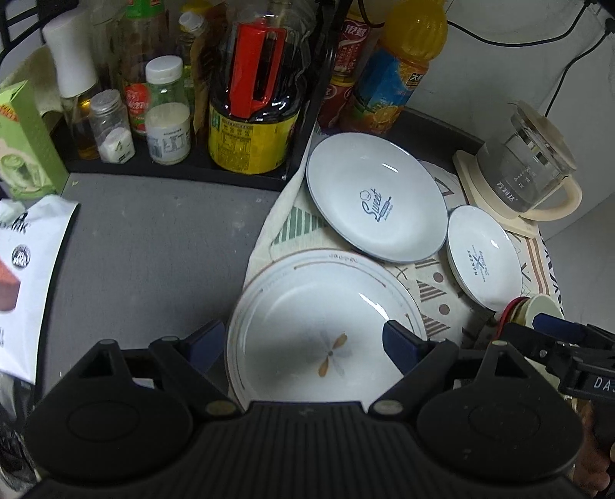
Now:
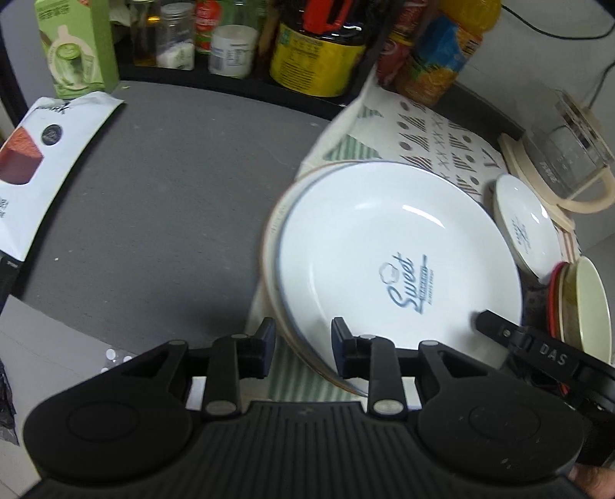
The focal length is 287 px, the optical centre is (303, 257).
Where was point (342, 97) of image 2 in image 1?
[283, 166]
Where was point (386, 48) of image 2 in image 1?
[327, 93]
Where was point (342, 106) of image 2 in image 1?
[284, 180]
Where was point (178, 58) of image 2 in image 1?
[118, 150]
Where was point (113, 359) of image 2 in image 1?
hidden
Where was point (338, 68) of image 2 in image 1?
[273, 145]
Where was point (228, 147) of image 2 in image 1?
[181, 246]
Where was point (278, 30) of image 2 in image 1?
[209, 109]
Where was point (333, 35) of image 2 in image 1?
[263, 115]
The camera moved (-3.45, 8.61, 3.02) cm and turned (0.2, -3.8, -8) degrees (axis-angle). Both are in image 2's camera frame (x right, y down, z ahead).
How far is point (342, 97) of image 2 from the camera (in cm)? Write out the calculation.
In image 1: (283, 166)
Lens distortion: too large to triangulate
Estimated depth ~ 30.9 cm
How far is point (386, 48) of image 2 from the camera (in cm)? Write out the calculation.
In image 1: (327, 93)
Lens distortion: too large to triangulate
Estimated depth ~ 33.5 cm
